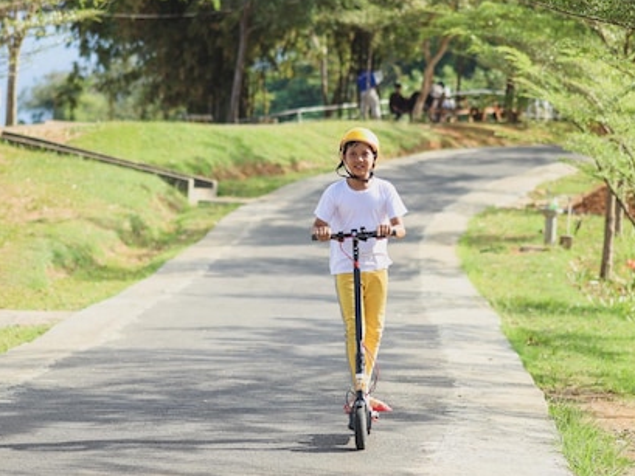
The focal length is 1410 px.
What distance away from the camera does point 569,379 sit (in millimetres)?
12104

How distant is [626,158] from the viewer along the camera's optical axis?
1865cm

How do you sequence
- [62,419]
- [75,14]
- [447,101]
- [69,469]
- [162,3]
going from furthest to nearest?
[447,101] → [162,3] → [75,14] → [62,419] → [69,469]

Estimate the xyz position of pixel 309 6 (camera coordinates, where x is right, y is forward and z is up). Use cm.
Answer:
(-24, 4421, 729)

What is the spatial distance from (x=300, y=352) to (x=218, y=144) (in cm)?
2492

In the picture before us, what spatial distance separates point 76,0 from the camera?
3292cm

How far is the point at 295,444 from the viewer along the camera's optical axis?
860 centimetres

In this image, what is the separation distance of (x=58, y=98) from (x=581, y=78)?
35.9 meters

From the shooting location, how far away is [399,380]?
11224mm

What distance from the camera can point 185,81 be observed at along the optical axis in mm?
49963

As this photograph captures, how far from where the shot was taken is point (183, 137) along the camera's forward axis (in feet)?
121

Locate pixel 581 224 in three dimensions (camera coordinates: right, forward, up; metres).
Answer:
(5.28, 28.16, 0.28)

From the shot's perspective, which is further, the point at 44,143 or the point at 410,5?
the point at 410,5

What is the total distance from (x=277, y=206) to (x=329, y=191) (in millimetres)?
20155

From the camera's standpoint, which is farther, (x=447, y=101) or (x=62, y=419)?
(x=447, y=101)

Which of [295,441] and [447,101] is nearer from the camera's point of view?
[295,441]

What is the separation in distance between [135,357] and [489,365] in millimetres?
3079

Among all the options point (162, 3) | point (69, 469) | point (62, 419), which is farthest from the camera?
point (162, 3)

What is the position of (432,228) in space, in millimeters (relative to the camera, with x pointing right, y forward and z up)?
(2174, 26627, 177)

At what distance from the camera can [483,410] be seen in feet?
32.4

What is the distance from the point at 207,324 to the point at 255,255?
24.6 ft

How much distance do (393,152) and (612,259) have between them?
20.3 m

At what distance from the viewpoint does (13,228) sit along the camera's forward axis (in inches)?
885
